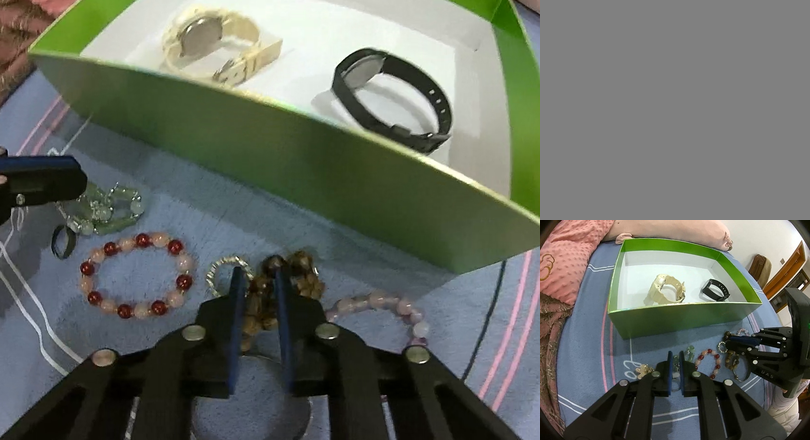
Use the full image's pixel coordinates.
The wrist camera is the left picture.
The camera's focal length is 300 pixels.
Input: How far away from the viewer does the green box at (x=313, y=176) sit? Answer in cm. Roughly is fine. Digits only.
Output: 11
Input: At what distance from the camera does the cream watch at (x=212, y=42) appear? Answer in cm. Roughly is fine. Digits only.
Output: 18
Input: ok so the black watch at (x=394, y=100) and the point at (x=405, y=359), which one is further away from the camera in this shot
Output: black watch at (x=394, y=100)
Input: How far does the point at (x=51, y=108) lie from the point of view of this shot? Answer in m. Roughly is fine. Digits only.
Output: 0.18
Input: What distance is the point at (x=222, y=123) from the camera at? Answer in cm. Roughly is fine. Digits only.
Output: 10
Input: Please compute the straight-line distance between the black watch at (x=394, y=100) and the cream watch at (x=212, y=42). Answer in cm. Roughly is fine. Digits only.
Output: 13
